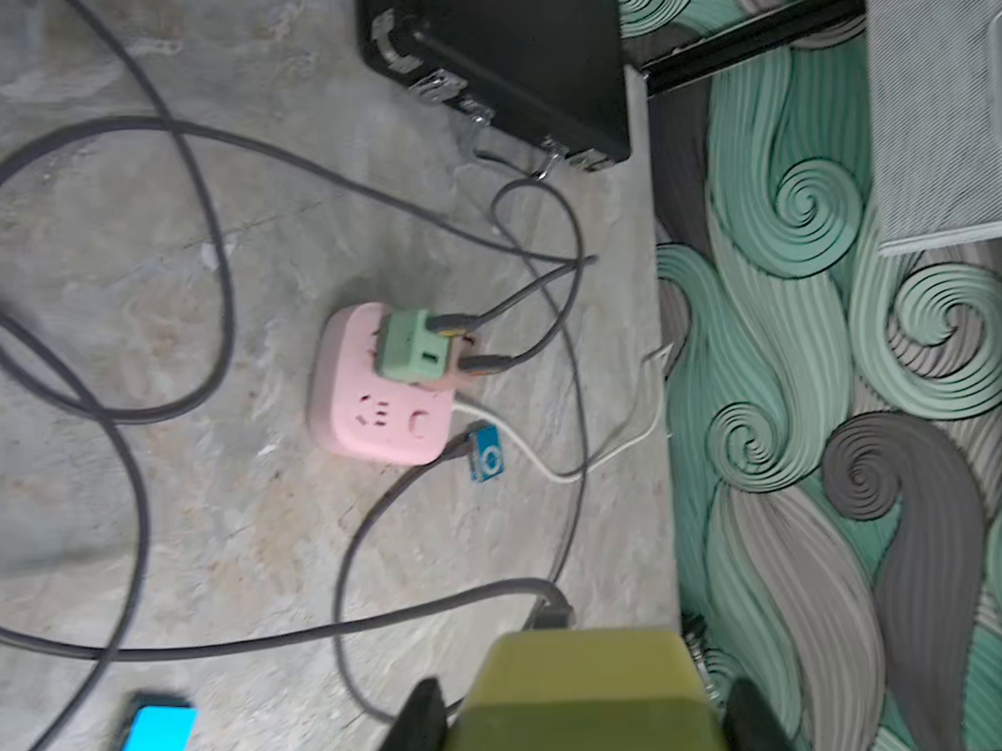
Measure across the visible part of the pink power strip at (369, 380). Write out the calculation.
Physical size ~ 9.8 cm
Edges: (315, 371), (453, 394)
Size in the image = sqrt((453 - 315)**2 + (394 - 371)**2) = 140 px
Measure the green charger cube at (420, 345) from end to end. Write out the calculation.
Physical size ~ 4.6 cm
Edges: (379, 341), (448, 349)
Size in the image = sqrt((448 - 379)**2 + (349 - 341)**2) = 69 px
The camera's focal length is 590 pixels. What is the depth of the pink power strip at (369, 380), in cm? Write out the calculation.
Depth = focal length * physical size / size in the image = 590 * 9.8 / 140 = 41.3 cm
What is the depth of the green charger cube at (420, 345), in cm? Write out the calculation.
Depth = focal length * physical size / size in the image = 590 * 4.6 / 69 = 39.3 cm
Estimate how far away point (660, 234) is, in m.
0.88
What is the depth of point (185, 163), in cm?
33.9
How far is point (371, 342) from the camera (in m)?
0.40
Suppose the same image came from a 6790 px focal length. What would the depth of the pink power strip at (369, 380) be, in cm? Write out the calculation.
Depth = focal length * physical size / size in the image = 6790 * 9.8 / 140 = 475.3 cm
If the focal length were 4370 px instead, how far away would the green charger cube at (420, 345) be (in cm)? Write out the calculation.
Depth = focal length * physical size / size in the image = 4370 * 4.6 / 69 = 291.3 cm
